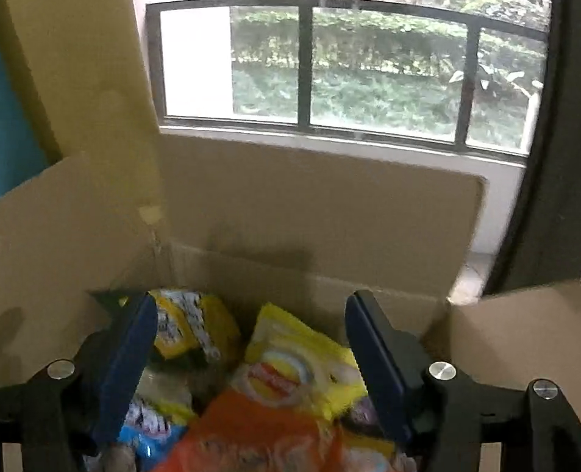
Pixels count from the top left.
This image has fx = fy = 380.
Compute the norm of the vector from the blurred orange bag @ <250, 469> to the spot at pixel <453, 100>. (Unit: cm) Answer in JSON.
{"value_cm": 172.9}

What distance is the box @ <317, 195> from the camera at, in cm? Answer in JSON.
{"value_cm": 27.9}

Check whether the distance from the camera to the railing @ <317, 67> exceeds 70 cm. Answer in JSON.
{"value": true}

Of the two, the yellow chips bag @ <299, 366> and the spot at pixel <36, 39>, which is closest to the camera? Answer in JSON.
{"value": "spot at pixel <36, 39>"}

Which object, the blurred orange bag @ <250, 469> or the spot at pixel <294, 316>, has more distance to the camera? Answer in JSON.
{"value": "spot at pixel <294, 316>"}

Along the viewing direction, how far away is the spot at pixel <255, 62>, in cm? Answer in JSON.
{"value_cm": 161.0}

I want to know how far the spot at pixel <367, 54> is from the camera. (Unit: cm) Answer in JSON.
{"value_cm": 150.4}

